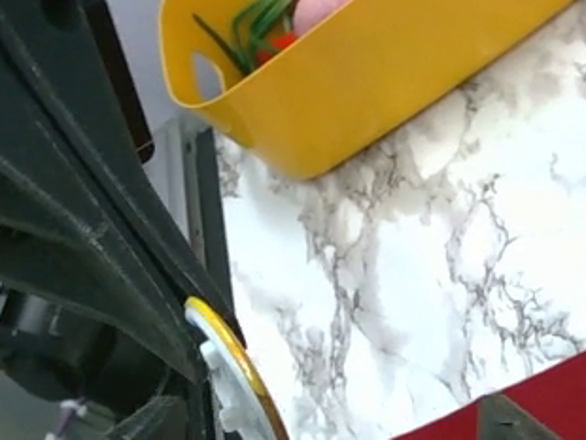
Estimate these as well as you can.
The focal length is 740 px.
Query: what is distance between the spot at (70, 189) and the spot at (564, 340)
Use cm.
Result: 30.9 cm.
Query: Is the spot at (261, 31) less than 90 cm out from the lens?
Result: Yes.
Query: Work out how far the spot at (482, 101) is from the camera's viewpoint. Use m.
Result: 0.523 m.
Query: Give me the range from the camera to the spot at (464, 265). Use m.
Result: 0.457 m.
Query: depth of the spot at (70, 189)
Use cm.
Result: 15.7 cm.
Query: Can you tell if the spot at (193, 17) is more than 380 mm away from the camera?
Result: Yes.
